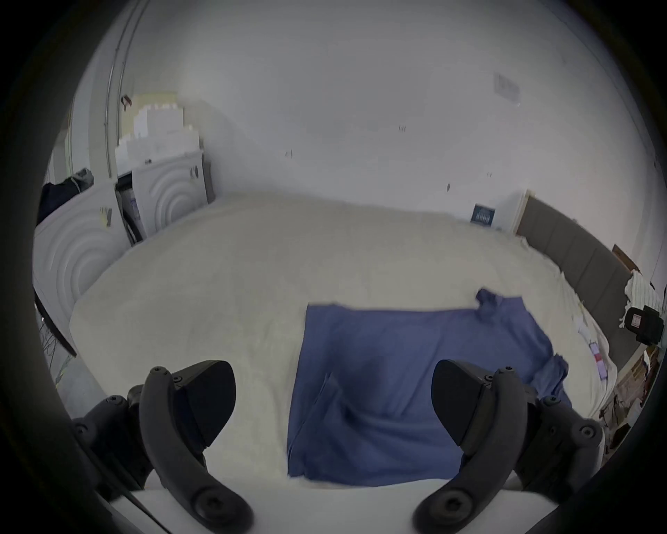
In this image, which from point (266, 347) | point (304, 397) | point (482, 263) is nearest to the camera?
point (304, 397)

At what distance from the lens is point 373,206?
44.67 inches

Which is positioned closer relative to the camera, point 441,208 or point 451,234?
point 451,234

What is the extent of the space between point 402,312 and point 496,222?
1.227m

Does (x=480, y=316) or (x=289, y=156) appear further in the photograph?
(x=289, y=156)

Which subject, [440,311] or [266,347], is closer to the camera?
[266,347]

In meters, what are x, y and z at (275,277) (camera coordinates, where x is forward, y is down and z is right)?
(0.485, 0.025, -0.149)

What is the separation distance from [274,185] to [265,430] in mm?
1259

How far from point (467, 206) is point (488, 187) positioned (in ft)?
0.652

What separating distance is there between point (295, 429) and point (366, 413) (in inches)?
4.24

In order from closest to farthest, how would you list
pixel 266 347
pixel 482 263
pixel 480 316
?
1. pixel 266 347
2. pixel 480 316
3. pixel 482 263

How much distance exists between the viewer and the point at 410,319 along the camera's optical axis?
15.67 inches

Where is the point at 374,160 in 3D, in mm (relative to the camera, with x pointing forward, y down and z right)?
(999, -606, 230)

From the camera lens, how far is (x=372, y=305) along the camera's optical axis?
0.430 m

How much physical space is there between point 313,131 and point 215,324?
1084mm

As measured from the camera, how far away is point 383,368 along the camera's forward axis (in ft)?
1.009

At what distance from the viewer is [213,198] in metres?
1.264

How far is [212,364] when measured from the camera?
0.072 metres

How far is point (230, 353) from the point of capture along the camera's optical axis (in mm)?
307

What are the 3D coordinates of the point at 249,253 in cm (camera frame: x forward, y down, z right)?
(56.9, -4.4, -25.8)

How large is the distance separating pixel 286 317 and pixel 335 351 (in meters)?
0.125

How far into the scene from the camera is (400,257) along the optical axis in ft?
1.973

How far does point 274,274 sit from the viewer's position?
495mm
